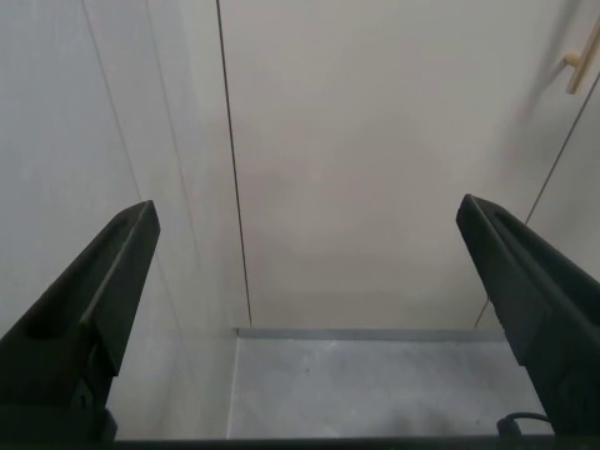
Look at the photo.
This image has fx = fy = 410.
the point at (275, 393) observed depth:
73.2 cm
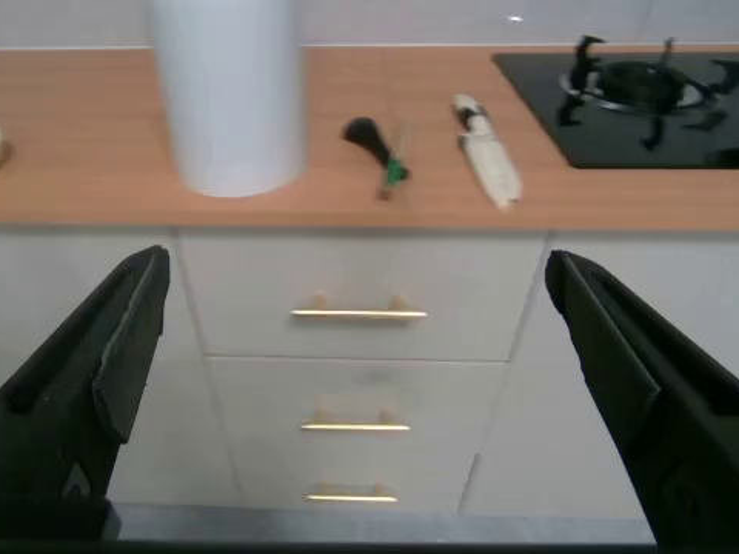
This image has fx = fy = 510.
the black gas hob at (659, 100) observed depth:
69.2 cm
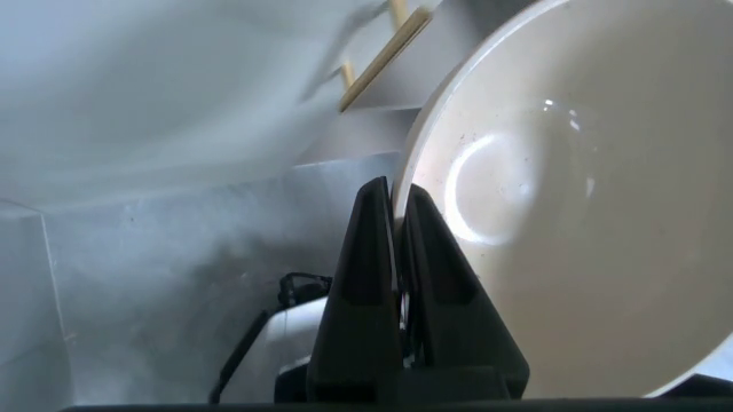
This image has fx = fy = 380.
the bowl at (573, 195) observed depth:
16.1 cm
